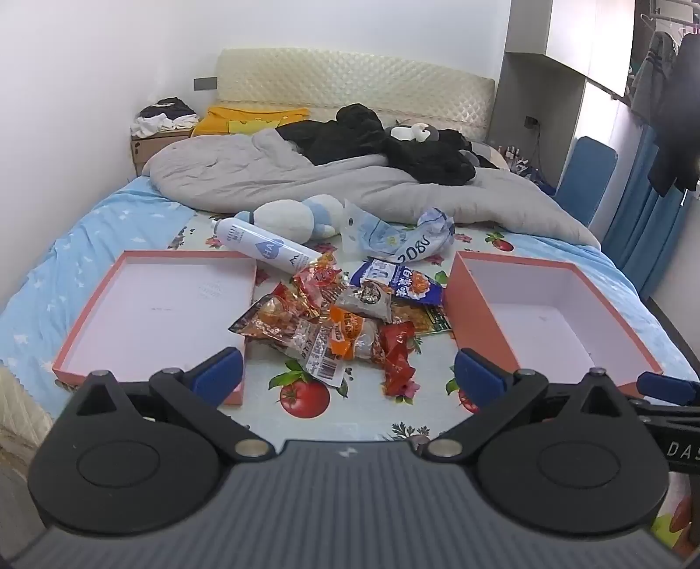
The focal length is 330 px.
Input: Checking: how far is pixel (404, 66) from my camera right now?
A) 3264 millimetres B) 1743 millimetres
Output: B
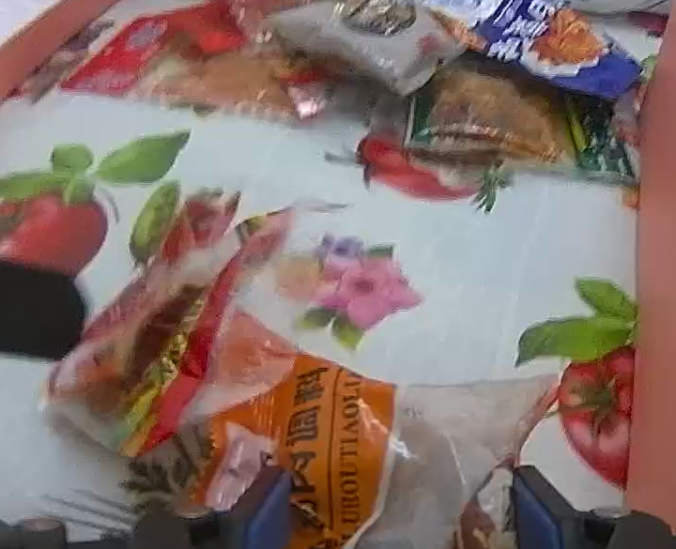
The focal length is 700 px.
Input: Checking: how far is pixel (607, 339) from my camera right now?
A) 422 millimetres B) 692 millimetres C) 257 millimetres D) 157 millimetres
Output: C
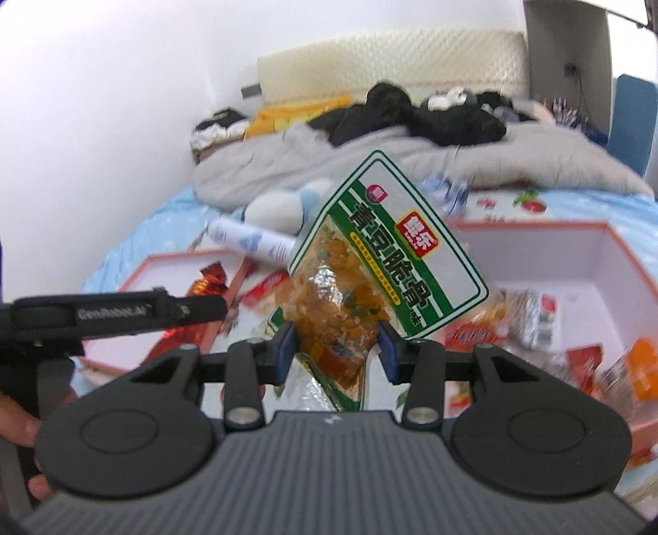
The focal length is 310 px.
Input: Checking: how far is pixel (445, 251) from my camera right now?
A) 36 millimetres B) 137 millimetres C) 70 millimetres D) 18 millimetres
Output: B
